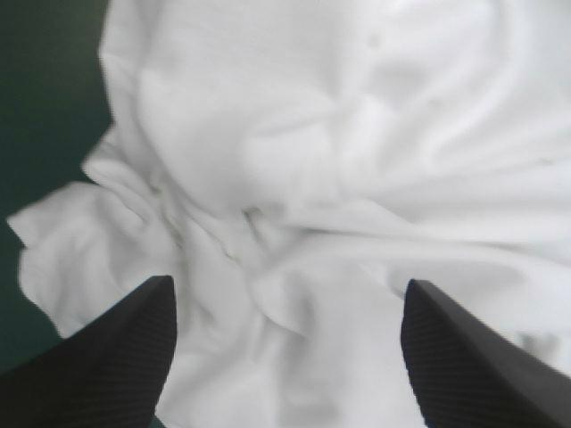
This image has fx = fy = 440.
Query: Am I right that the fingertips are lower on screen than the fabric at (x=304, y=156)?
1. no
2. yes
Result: 2. yes
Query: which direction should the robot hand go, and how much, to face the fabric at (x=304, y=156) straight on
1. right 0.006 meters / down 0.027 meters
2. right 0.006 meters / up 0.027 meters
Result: 2. right 0.006 meters / up 0.027 meters
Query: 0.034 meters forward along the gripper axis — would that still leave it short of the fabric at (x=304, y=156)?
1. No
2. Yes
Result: 2. Yes
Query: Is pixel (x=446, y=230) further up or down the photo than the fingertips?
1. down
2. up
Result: 2. up
